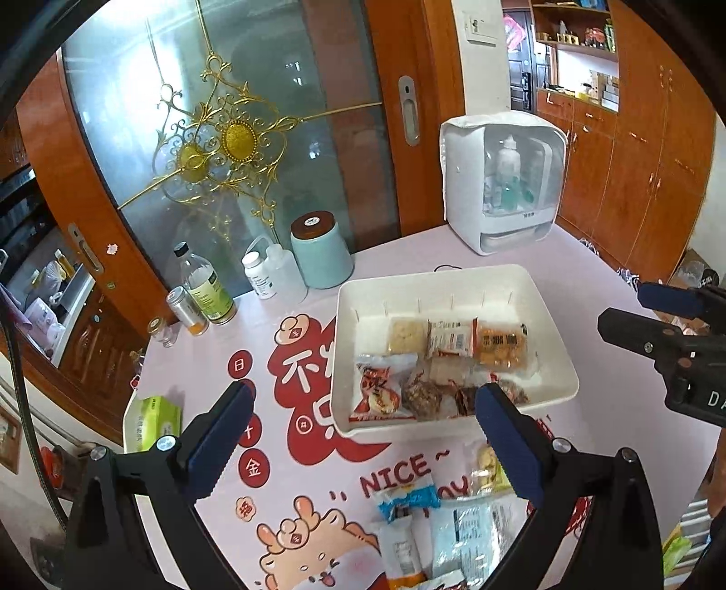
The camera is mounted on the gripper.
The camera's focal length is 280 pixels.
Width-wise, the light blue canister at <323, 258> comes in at 10 centimeters.
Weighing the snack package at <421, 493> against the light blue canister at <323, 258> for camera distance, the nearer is the snack package.
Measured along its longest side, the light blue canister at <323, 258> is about 16 centimeters.
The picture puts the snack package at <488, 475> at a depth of 27 centimeters.
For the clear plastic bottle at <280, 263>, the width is 6 centimeters.
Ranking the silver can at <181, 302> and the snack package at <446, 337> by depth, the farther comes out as the silver can.
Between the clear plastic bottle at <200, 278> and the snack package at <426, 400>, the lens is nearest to the snack package.
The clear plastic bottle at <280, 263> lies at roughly 50 centimeters from the camera.
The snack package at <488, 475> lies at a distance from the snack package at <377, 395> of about 18 centimeters.
